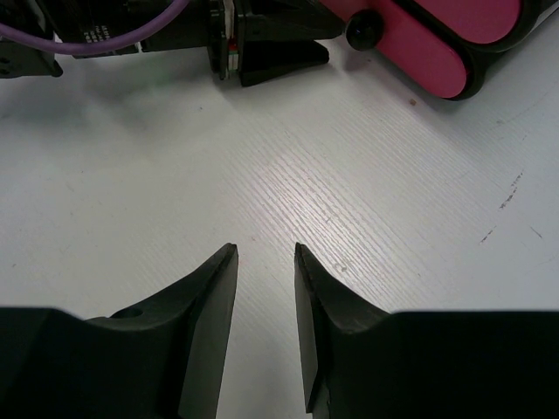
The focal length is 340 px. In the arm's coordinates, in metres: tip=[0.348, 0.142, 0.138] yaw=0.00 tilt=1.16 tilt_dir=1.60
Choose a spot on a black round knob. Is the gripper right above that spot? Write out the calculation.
Black round knob: pixel (365, 25)
Going straight down, the gripper lands at: (280, 278)
Offset right in the picture: about 0.068 m
Offset up in the picture: about 0.195 m
Picture right, in the arm's axes = (cos(yaw), sin(yaw)) = (cos(0.00), sin(0.00)) = (1.000, 0.000)
Picture up, in the arm's axes = (-sin(yaw), cos(yaw)) = (0.000, 1.000)
Move = offset right * picture right + offset up * picture up = 0.068 * (1.000, 0.000) + 0.195 * (0.000, 1.000) = (0.068, 0.195) m
New position = tip + move = (0.348, 0.142) + (0.068, 0.195) = (0.416, 0.337) m
Length of the move = sqrt(0.068^2 + 0.195^2) = 0.207 m
Lined up (within 0.02 m)? 0.207 >= 0.02, so no
